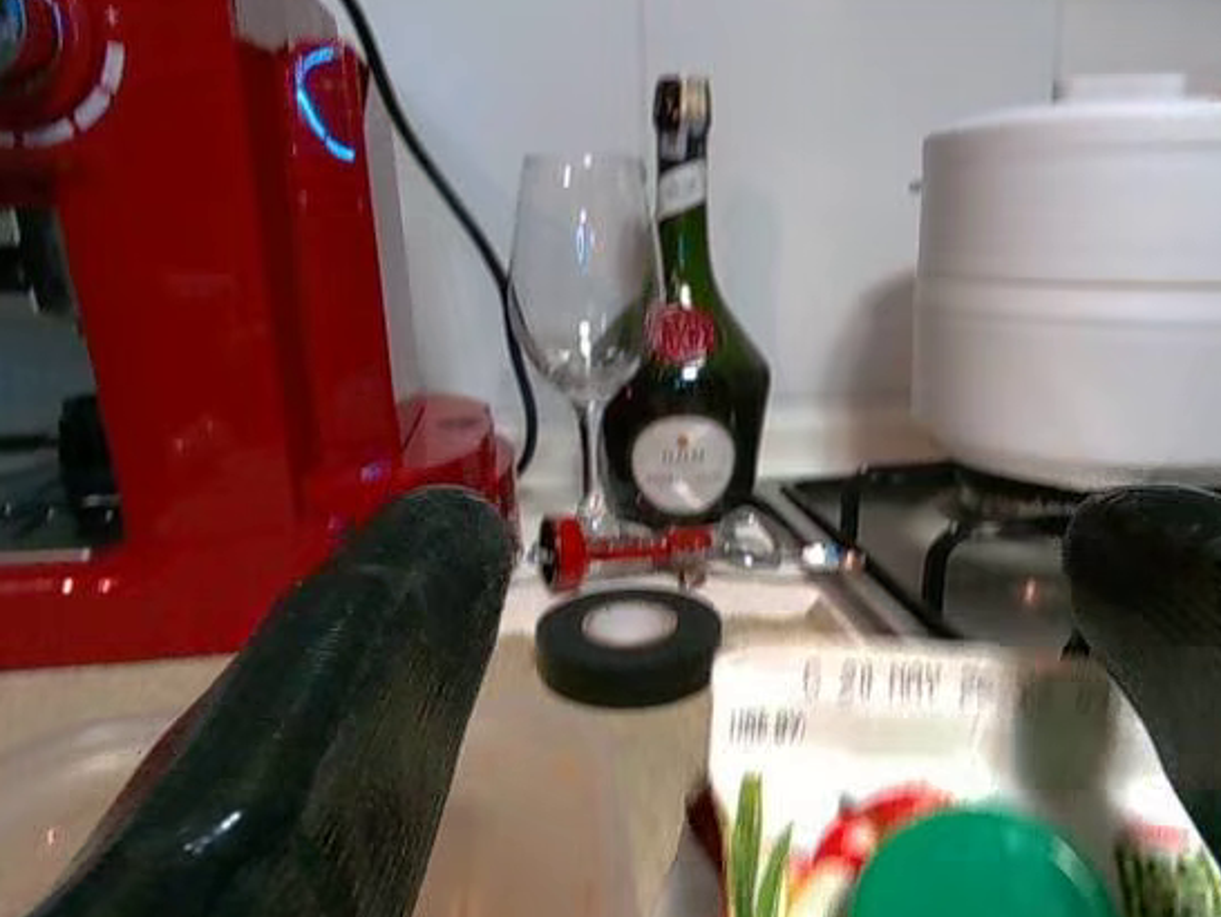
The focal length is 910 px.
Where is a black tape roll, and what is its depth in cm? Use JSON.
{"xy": [595, 663], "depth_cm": 33.0}
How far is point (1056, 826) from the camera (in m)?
0.097
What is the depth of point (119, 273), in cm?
33.1
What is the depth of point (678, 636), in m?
0.349
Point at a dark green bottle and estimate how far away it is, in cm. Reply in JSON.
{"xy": [685, 421], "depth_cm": 48.3}
